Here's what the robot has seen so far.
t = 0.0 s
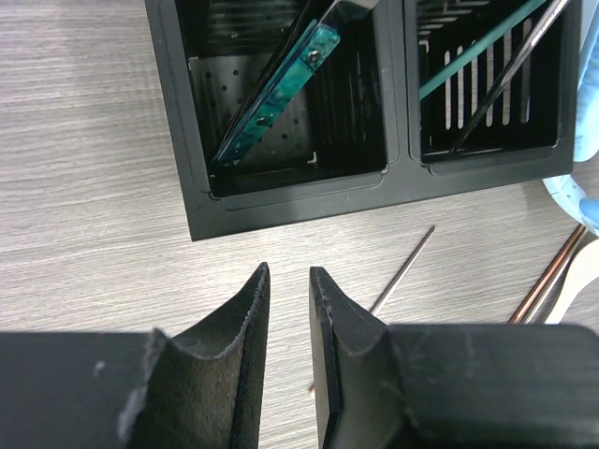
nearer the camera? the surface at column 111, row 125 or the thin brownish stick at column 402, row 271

surface at column 111, row 125

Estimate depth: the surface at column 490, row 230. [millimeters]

337

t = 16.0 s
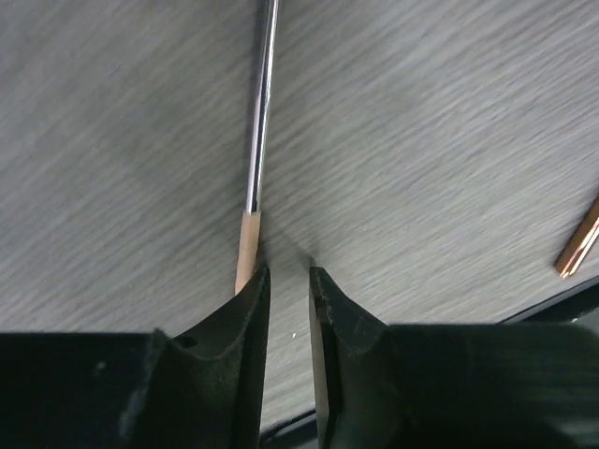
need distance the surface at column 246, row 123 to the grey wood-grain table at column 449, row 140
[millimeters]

70

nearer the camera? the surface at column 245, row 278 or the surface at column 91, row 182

surface at column 91, row 182

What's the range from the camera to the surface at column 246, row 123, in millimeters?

118

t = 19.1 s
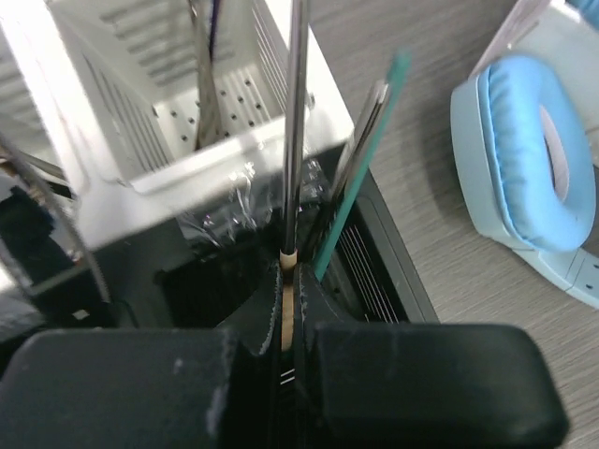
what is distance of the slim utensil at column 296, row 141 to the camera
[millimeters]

116

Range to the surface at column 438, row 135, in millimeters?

266

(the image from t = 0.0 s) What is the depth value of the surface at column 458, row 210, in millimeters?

324

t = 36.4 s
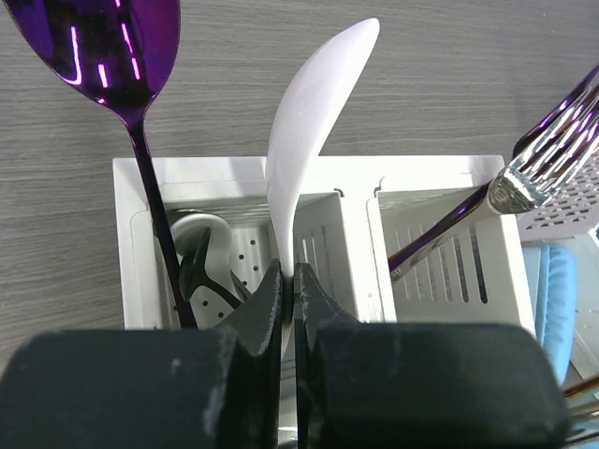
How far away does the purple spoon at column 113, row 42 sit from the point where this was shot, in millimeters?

92

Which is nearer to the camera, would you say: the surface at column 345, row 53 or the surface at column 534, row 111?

surface at column 345, row 53

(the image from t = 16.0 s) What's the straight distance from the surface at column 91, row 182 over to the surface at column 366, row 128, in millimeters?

95

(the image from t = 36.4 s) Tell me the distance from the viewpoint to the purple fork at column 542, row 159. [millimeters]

166

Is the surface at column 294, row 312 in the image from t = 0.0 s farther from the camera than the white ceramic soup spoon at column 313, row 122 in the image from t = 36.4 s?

Yes.

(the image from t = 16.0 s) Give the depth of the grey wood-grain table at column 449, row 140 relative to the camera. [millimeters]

128

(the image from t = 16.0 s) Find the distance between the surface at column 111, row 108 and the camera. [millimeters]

112

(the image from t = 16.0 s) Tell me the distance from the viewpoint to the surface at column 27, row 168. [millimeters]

119

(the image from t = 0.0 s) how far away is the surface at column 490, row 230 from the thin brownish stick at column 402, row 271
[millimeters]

95

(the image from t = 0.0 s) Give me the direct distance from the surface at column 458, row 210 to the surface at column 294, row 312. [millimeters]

169

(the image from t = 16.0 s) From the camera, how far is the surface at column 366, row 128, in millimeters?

123

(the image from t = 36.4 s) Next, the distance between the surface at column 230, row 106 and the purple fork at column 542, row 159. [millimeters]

208

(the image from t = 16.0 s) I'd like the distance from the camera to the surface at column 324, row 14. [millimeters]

104

